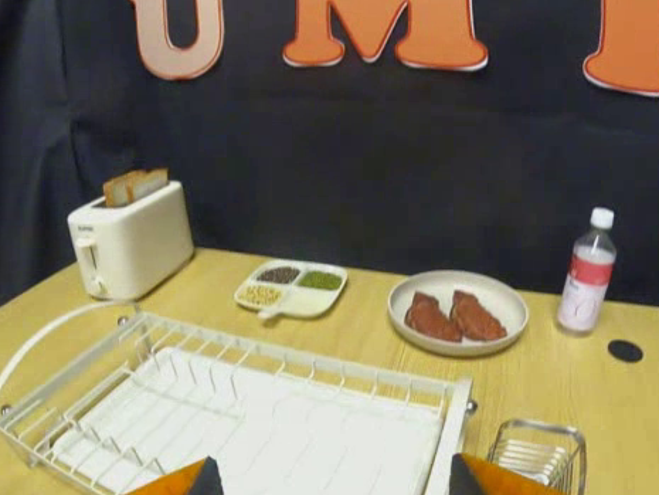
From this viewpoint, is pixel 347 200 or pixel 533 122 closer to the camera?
pixel 533 122

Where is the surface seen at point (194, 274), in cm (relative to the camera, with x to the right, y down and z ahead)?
(-23.7, 5.2, 79.3)

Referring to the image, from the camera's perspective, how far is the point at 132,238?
0.66m

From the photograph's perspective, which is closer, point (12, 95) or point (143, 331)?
point (143, 331)

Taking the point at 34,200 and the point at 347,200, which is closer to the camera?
the point at 347,200

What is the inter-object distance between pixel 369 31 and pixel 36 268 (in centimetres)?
98.5

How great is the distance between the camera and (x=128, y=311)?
25.82 inches

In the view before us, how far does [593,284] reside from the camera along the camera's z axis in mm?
538

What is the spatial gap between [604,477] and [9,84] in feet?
4.53

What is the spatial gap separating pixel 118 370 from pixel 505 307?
532 mm

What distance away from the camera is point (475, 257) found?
76.2cm

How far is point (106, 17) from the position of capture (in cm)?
86.5

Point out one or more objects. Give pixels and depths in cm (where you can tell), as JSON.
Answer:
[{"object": "small wire basket", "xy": [540, 454]}, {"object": "light wooden table", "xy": [658, 416], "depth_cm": 39.3}, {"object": "cream toaster", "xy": [129, 238], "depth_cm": 65.1}, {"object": "white wire dish rack", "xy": [247, 430]}]

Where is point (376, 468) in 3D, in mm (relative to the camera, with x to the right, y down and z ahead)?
(42, 223, 366)

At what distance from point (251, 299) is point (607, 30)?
2.363 ft

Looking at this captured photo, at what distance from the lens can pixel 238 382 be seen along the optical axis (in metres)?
0.49

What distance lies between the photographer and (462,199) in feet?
2.40

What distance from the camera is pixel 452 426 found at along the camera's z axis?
318mm
